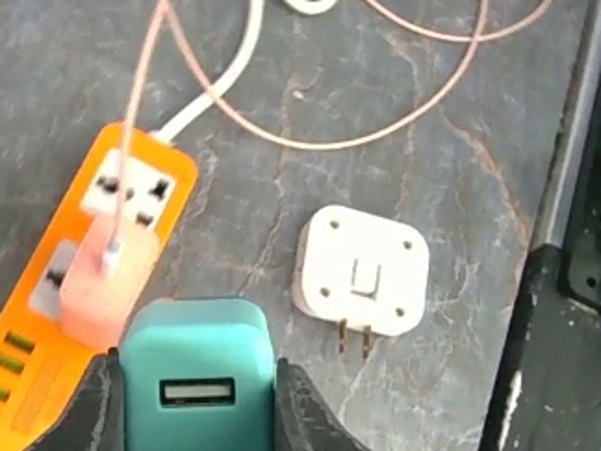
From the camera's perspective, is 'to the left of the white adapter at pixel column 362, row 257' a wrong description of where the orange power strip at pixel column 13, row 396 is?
No.

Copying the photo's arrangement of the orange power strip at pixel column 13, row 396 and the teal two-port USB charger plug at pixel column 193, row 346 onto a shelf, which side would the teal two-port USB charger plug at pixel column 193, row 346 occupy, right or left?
Right.

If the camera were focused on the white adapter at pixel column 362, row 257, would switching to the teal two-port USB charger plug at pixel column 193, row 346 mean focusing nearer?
Yes.

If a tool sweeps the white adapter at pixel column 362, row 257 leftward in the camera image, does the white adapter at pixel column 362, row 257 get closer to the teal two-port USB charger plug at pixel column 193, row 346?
Yes.

